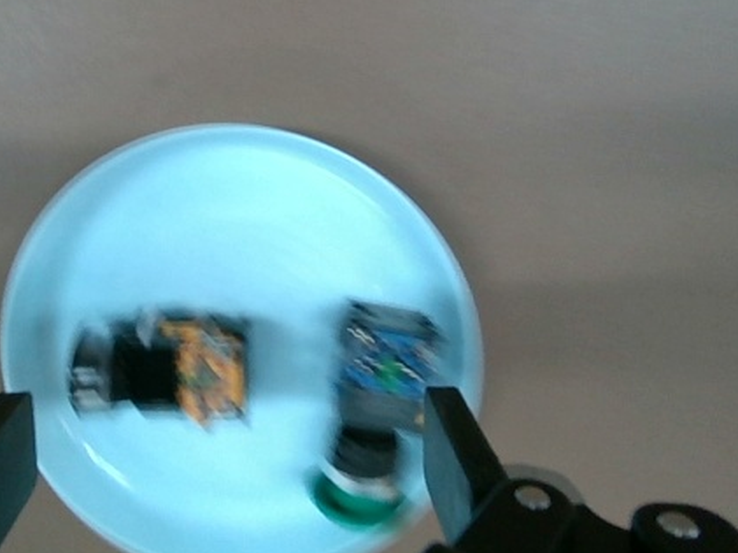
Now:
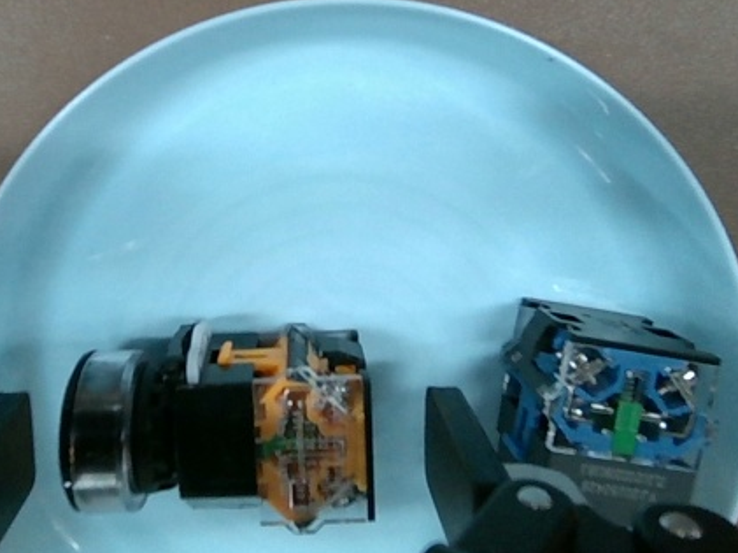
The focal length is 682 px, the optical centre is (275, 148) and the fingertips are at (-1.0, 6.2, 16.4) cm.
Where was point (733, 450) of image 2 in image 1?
[454, 377]
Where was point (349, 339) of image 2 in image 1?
[238, 319]
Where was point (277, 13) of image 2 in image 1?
[195, 134]
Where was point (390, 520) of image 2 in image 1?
[259, 427]
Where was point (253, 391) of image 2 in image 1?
[178, 352]
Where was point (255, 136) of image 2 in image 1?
[186, 199]
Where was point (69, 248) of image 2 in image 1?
[75, 265]
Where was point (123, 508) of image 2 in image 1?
[106, 418]
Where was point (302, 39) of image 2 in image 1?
[213, 146]
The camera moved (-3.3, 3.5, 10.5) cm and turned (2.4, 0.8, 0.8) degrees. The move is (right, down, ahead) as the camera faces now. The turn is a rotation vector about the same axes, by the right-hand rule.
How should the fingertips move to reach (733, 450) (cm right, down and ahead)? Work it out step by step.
In image 1: (454, 377)
Lens distortion: small
Without the rotation = (454, 377) rotated by (-2.4, -0.8, -0.8) degrees = (450, 406)
Disparity in x = 450 - 733 = -283 px
Pixels from centre = 450 - 275 = 175 px
Depth = (focal length · move right - pixels from centre · move ahead) / disparity = (682 · (-3.3) - 175 · 10.5) / (-283) = (-2250.6 - 1837.5) / (-283) = -4088.1 / (-283) = 14.4 cm
Right of the camera ≈ 9.8 cm
Down from the camera ≈ 6.5 cm
From the fingertips = (right, down, depth) - fingertips = (9.8, 6.5, 14.4) - (-1.0, 6.2, 16.4) = (10.8, 0.3, -2.0) cm
If I closed now, would that point be between the fingertips? no
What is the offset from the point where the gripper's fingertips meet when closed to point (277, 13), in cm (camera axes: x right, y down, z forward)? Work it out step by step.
In image 1: (195, 134)
Lens distortion: small
Without the rotation = (195, 134) rotated by (-2.4, -0.8, -0.8) degrees = (185, 164)
Disparity in y = 164 - 13 = 151 px
Pixels from centre = 164 - 148 = 16 px
Depth = (focal length · move down - pixels from centre · move ahead) / disparity = (682 · 3.5 - 16 · 10.5) / 151 = (2387 - 168) / 151 = 2219 / 151 = 14.7 cm
Right of the camera = (x - centre x) · depth / focal length = (277 - 275) · 14.7 / 682 = 0.0 cm
Down from the camera = (y - centre y) · depth / focal length = (13 - 148) · 14.7 / 682 = -2.9 cm
From the fingertips = (right, down, depth) - fingertips = (0.0, -2.9, 14.7) - (-1.0, 6.2, 16.4) = (1.0, -9.1, -1.7) cm
If I closed now, would that point be between the fingertips? no
